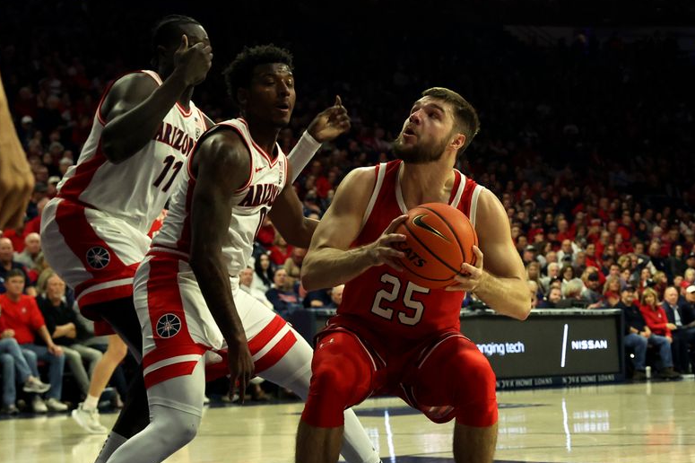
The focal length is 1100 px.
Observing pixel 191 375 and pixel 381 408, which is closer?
pixel 191 375

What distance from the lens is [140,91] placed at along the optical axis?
177 inches

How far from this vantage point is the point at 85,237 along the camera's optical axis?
4584 millimetres

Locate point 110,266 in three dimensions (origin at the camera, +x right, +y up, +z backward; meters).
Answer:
(-0.98, -0.15, -4.56)

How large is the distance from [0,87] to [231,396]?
226cm

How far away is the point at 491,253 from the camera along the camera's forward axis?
4.50 meters

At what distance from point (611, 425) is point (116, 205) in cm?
523

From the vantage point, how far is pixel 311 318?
1170 cm

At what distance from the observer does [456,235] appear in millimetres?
3991

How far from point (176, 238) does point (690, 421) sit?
592 cm

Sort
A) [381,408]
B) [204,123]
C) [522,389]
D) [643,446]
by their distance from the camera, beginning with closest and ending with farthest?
[204,123]
[643,446]
[381,408]
[522,389]

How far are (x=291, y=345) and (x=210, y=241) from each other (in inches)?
25.0

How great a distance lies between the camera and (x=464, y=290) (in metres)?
4.13

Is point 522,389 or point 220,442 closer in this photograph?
point 220,442

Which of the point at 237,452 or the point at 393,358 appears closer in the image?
the point at 393,358

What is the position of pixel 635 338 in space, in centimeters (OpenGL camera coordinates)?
(413, -154, -1575)

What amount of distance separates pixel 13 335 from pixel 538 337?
6.77m

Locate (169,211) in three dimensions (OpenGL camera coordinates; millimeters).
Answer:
(-713, 81, -4405)

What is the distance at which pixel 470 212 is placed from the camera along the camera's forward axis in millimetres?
4521

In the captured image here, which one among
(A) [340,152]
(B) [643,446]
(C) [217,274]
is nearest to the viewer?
(C) [217,274]

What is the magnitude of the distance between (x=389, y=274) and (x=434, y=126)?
2.14 feet

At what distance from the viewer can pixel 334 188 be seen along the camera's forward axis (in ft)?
56.3

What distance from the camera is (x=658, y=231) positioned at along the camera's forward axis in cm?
2056
